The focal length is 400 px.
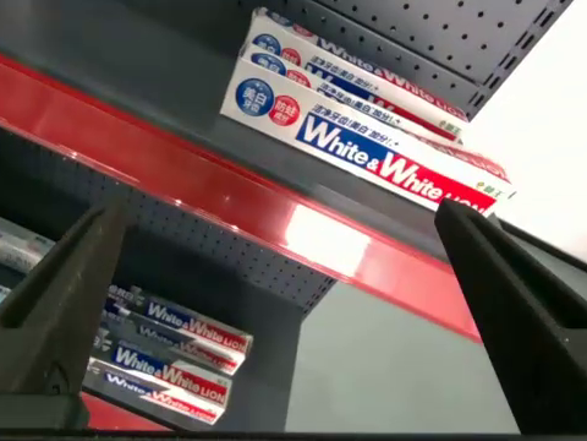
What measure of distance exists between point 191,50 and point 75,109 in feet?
0.475

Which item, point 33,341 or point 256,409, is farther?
point 256,409

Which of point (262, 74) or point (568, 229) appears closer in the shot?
point (262, 74)

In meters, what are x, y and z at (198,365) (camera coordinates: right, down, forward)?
(-0.132, 0.201, 0.541)

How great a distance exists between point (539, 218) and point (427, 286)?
262.8 cm

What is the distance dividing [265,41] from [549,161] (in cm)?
234.6

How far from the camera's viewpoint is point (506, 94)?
6.547 feet

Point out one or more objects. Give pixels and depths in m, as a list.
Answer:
- red shelf lip [173,172]: 0.248 m

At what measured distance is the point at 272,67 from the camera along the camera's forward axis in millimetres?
268

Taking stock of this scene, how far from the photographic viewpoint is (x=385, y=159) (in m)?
0.294

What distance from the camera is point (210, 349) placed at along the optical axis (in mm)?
566

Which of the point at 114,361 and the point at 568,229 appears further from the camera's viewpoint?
the point at 568,229

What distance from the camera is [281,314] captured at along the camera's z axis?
705mm

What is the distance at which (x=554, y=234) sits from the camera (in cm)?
258.9

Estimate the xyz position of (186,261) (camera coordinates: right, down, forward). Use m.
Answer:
(-0.190, 0.073, 0.693)

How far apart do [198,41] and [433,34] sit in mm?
264

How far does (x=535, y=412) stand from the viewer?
0.087m

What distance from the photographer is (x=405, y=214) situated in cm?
28.9
